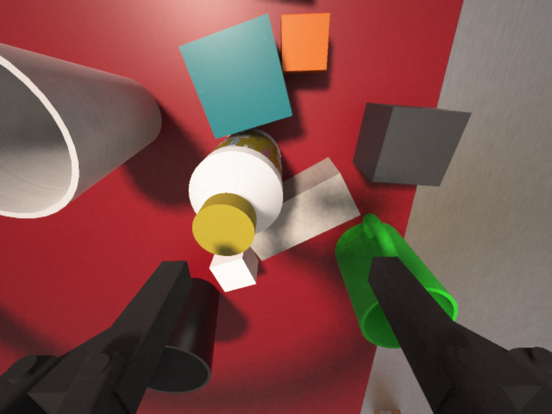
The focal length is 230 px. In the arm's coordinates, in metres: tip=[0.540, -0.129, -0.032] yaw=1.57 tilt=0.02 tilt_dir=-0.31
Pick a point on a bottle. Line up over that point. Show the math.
Bottle: at (236, 192)
Going straight down, the gripper lands at: (278, 195)
Error right in the picture ≈ -0.021 m
Error up in the picture ≈ 0.011 m
Picture right, in the arm's axes = (cos(yaw), sin(yaw)) = (cos(1.57), sin(1.57)) = (0.001, 1.000)
Picture up, in the arm's axes = (-sin(yaw), cos(yaw)) = (-1.000, 0.001)
Move = error right * picture right + error up * picture up = -0.021 * (0.001, 1.000) + 0.011 * (-1.000, 0.001) = (-0.011, -0.021) m
Goal = tip + move = (0.540, -0.129) + (-0.011, -0.021) = (0.529, -0.150) m
Distance to move = sqrt((-0.011)^2 + (-0.021)^2) = 0.024 m
Already lined up (within 0.02 m)? 0.024 >= 0.02, so no
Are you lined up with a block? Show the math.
Block: at (307, 210)
Going straight down, the gripper lands at: (278, 195)
Error right in the picture ≈ 0.025 m
Error up in the picture ≈ -0.035 m
Picture right, in the arm's axes = (cos(yaw), sin(yaw)) = (cos(1.57), sin(1.57)) = (0.001, 1.000)
Picture up, in the arm's axes = (-sin(yaw), cos(yaw)) = (-1.000, 0.001)
Move = error right * picture right + error up * picture up = 0.025 * (0.001, 1.000) + (-0.035) * (-1.000, 0.001) = (0.035, 0.025) m
Goal = tip + move = (0.540, -0.129) + (0.035, 0.025) = (0.575, -0.104) m
Distance to move = sqrt(0.035^2 + 0.025^2) = 0.043 m
Lined up (within 0.02 m)? 0.043 >= 0.02, so no
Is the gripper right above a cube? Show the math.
Cube: at (304, 42)
Going straight down, the gripper lands at: (278, 195)
Error right in the picture ≈ 0.020 m
Error up in the picture ≈ 0.084 m
Picture right, in the arm's axes = (cos(yaw), sin(yaw)) = (cos(1.57), sin(1.57)) = (0.001, 1.000)
Picture up, in the arm's axes = (-sin(yaw), cos(yaw)) = (-1.000, 0.001)
Move = error right * picture right + error up * picture up = 0.020 * (0.001, 1.000) + 0.084 * (-1.000, 0.001) = (-0.084, 0.020) m
Goal = tip + move = (0.540, -0.129) + (-0.084, 0.020) = (0.456, -0.109) m
Distance to move = sqrt((-0.084)^2 + 0.020^2) = 0.086 m
Lined up (within 0.02 m)? 0.086 >= 0.02, so no
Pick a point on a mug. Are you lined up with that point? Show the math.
Mug: at (356, 272)
Going straight down, the gripper lands at: (278, 195)
Error right in the picture ≈ 0.071 m
Error up in the picture ≈ -0.096 m
Picture right, in the arm's axes = (cos(yaw), sin(yaw)) = (cos(1.57), sin(1.57)) = (0.001, 1.000)
Picture up, in the arm's axes = (-sin(yaw), cos(yaw)) = (-1.000, 0.001)
Move = error right * picture right + error up * picture up = 0.071 * (0.001, 1.000) + (-0.096) * (-1.000, 0.001) = (0.096, 0.071) m
Goal = tip + move = (0.540, -0.129) + (0.096, 0.071) = (0.636, -0.058) m
Distance to move = sqrt(0.096^2 + 0.071^2) = 0.119 m
Lined up (within 0.02 m)? 0.119 >= 0.02, so no
